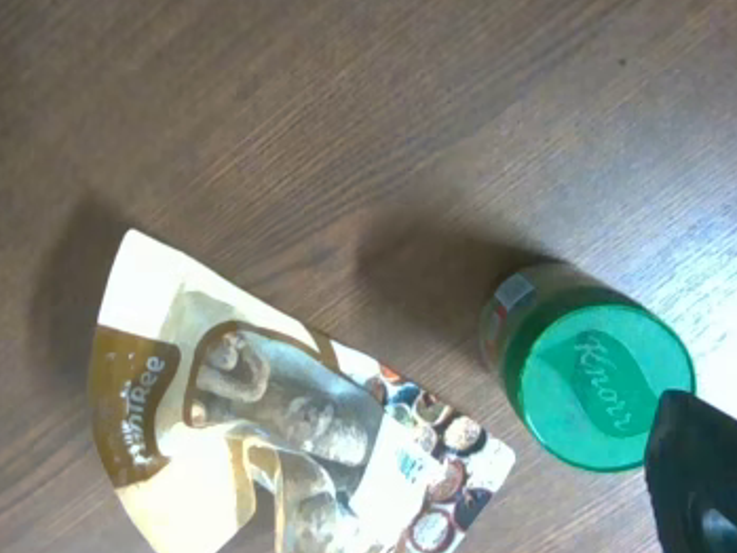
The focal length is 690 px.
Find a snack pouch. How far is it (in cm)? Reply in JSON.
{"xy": [235, 399], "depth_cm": 31.2}
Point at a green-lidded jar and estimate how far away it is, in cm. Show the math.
Location: (583, 355)
Edge pixels: (530, 430), (626, 296)
Apparent size = sqrt((626 - 530)^2 + (430 - 296)^2) = 165 px
Physical size ≈ 6.2 cm
Distance from the camera = focal length * physical size / apparent size = 690 * 6.2 / 165 = 25.9 cm
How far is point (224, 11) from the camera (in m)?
0.34
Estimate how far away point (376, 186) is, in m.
0.34
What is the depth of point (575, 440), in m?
0.26
